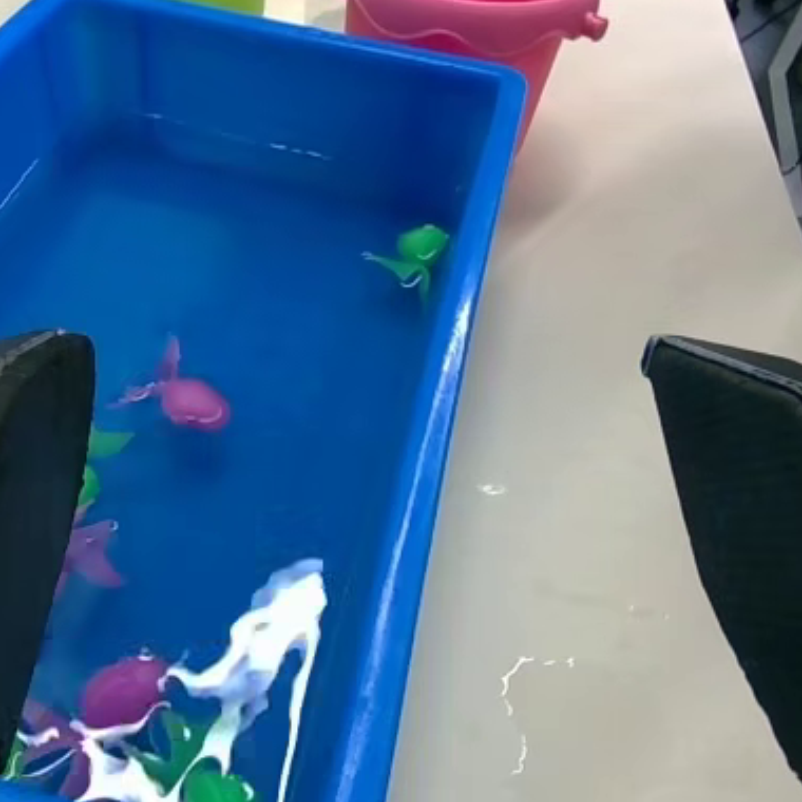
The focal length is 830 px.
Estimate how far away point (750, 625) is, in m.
0.078
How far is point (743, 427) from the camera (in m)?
0.079
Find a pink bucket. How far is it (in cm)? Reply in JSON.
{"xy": [503, 7], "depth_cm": 33.6}
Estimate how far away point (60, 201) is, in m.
0.347
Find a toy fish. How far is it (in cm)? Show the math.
Pixel: (423, 243)
Edge pixels: (395, 276), (434, 226)
Apparent size = √((434 − 395)² + (276 − 226)²) = 63 px
Real size ≈ 2.6 cm
Distance from the camera = focal length × real size / apparent size = 830 × 2.6 / 63 = 34.3 cm
